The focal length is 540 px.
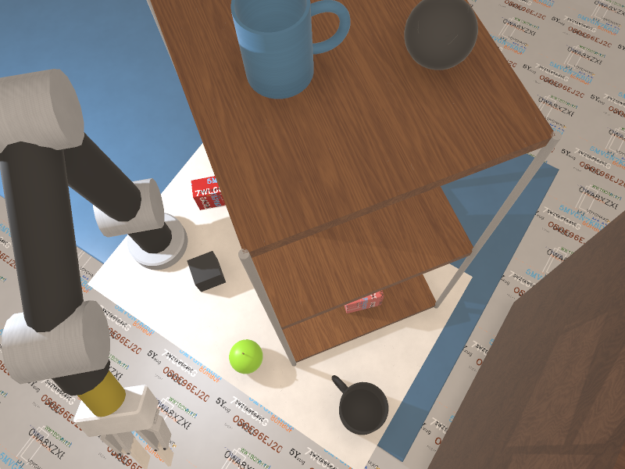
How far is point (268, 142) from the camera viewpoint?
0.509 m

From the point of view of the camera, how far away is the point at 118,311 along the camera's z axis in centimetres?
198.1

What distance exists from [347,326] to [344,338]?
2.5 cm

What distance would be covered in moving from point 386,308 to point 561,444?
1.261 ft

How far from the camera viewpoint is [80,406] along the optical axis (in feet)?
2.632

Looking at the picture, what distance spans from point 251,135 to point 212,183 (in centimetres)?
64.2

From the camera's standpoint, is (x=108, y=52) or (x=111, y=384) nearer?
(x=111, y=384)

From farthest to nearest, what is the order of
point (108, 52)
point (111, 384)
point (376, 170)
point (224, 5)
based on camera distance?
point (108, 52) → point (111, 384) → point (224, 5) → point (376, 170)

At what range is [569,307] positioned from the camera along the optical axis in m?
1.188

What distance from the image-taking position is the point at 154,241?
1.067m

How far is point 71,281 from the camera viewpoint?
67.7 centimetres

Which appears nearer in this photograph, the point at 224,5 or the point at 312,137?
the point at 312,137

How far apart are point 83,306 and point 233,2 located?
1.406 ft

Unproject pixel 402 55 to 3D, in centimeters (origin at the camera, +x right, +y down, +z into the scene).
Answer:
(8.9, -17.7, 54.0)

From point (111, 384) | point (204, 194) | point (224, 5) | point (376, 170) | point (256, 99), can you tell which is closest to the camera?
point (376, 170)

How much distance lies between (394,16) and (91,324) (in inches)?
20.43

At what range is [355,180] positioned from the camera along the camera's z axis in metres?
0.491

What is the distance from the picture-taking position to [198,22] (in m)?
0.565

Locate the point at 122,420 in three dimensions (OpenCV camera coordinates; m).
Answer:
(-0.272, 0.267, 0.780)

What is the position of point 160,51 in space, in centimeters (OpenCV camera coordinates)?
(-37.7, -45.2, 135.1)

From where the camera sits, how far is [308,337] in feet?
3.477

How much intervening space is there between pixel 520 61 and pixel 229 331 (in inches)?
73.69

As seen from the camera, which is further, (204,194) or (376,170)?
(204,194)
